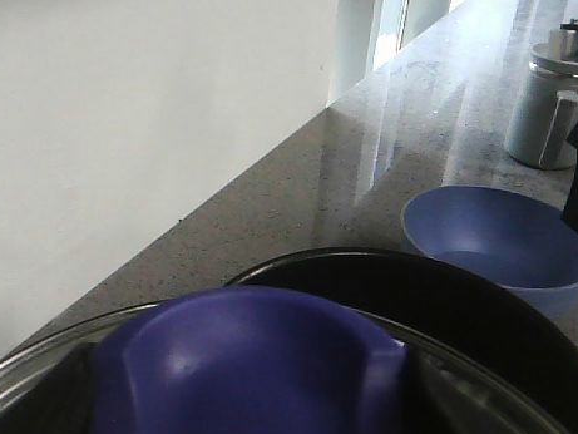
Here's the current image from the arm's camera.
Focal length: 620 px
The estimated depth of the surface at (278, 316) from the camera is 10.6 cm.
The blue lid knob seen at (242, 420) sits 9.4 cm from the camera.
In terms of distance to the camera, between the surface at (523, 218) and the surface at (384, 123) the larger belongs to the surface at (384, 123).
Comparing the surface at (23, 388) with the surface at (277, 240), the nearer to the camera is the surface at (23, 388).
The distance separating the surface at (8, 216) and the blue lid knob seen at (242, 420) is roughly 34.7 cm.
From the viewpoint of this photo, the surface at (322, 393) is 9.8 cm away.
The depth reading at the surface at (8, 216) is 39.2 cm.
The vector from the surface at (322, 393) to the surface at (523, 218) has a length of 49.6 cm.
